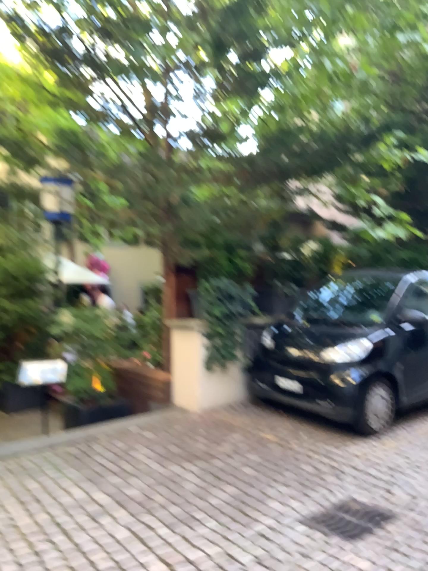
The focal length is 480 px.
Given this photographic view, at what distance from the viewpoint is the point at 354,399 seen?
13.8 ft

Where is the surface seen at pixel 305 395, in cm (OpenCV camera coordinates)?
(86, 108, 449)

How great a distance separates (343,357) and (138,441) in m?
1.96

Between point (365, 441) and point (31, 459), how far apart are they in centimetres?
275

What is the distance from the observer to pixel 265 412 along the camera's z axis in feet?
15.6

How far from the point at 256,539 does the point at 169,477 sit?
1.00 metres

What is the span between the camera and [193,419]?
4465mm

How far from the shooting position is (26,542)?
8.29 feet

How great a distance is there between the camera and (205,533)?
2.71 m

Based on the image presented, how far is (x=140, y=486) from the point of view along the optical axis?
3.31 meters

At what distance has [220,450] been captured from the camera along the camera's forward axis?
3.93 m

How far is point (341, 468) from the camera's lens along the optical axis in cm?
363

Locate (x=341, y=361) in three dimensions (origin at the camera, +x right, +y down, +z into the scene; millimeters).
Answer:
(1162, 745, 4363)

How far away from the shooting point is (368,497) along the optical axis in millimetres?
3207

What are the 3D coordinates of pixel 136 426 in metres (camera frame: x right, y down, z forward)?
(-0.68, 1.30, 4.25)
